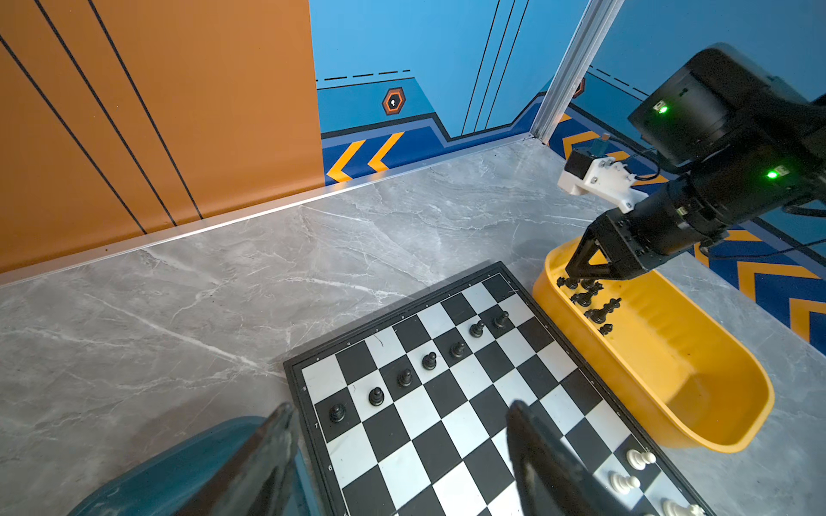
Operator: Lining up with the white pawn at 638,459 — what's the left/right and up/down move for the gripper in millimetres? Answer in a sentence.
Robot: Adjust 235 millimetres to the right and 211 millimetres down.
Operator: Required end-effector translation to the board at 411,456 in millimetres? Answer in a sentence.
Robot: Head 10 millimetres to the right, 192 millimetres down and 101 millimetres forward.
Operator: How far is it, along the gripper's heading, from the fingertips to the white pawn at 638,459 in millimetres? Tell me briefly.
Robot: Looks like 106 millimetres.
